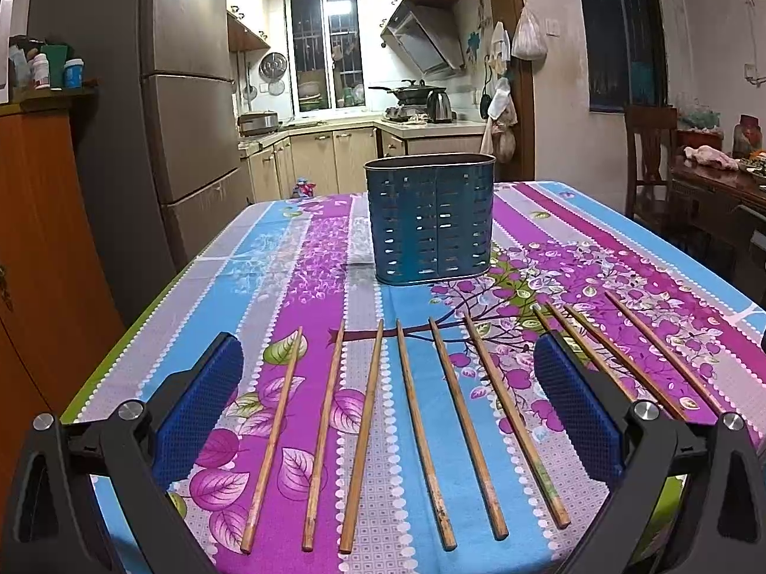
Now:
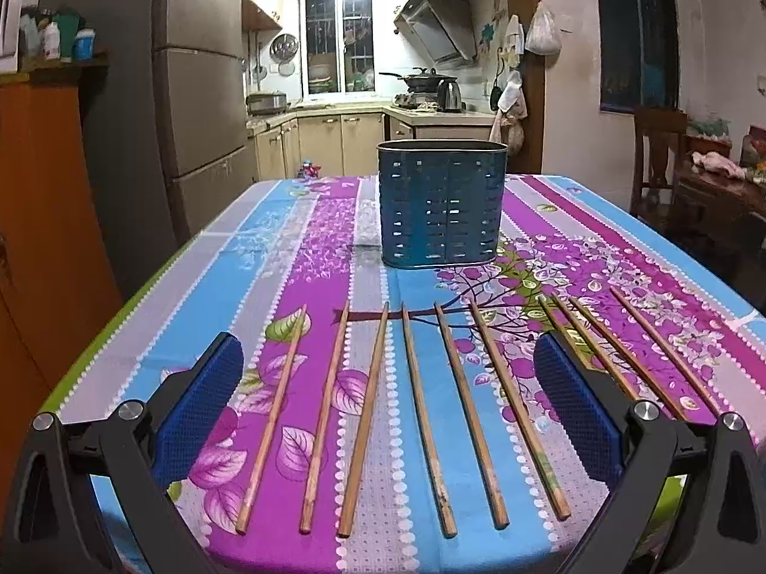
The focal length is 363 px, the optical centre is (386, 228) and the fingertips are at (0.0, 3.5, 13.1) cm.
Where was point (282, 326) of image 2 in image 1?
[279, 348]
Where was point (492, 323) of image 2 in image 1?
[486, 335]
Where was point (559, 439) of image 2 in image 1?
[556, 448]
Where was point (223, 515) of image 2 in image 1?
[228, 536]
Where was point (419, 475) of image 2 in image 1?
[417, 490]
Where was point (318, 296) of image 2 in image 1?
[314, 317]
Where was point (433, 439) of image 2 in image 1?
[431, 454]
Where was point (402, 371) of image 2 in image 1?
[398, 389]
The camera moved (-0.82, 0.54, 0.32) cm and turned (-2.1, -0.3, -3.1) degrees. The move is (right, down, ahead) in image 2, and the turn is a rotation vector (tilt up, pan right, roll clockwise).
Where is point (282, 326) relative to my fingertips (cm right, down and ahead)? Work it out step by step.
Match in image 1: (279, 348)
Lens distortion: small
Corrected for the turn = (279, 348) rotated by (2.1, 0.3, 3.1) degrees = (276, 327)
Shift in x = 276 − 282 = -6 px, too small to triangulate
Depth ≈ 32.9 cm
Right of the camera ≈ -9.9 cm
Down from the camera ≈ 9.4 cm
From the fingertips = (right, down, depth) − fingertips = (-9.9, 9.4, 32.9) − (0.0, 3.5, 13.1) = (-9.9, 5.9, 19.8) cm
Would closing now pinch that exact spot? no
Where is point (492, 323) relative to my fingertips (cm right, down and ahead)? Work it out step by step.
Match in image 1: (486, 335)
Lens distortion: too large to triangulate
Depth ≈ 32.5 cm
Right of the camera ≈ 10.0 cm
Down from the camera ≈ 9.0 cm
From the fingertips = (right, down, depth) − fingertips = (10.0, 9.0, 32.5) − (0.0, 3.5, 13.1) = (10.0, 5.5, 19.4) cm
Would closing now pinch that exact spot? no
